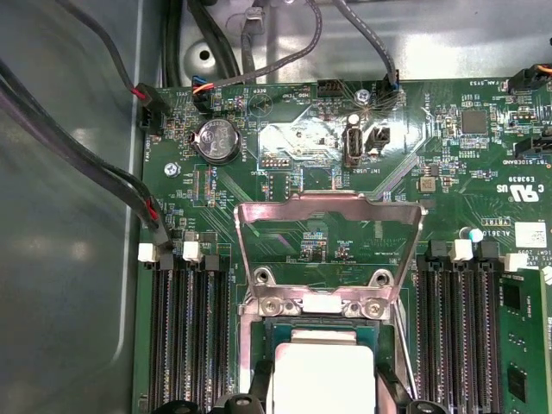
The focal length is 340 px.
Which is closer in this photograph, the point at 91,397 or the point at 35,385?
the point at 35,385

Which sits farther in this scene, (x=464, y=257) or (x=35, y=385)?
(x=464, y=257)

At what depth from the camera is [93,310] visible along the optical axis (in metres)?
0.140

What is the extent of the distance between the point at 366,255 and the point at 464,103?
0.087 metres

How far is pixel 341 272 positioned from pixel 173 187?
92 millimetres

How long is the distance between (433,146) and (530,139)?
1.53 inches

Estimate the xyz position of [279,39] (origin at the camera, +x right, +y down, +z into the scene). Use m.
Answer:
(0.002, -0.096, 0.191)

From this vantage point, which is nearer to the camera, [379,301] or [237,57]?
[379,301]

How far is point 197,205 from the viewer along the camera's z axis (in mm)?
169

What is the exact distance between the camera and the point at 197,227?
0.552 feet

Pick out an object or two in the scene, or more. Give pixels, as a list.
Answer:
- cpu cover (328, 204)

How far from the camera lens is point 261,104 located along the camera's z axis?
172 mm

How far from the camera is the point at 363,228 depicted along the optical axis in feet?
0.524

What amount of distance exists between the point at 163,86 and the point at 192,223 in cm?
8.3

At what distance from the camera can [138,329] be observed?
164 mm

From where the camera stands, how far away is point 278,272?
0.162 m

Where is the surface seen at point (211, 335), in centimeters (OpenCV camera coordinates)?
(-3.0, 5.8, 16.0)

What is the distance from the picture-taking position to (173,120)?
17.5 centimetres
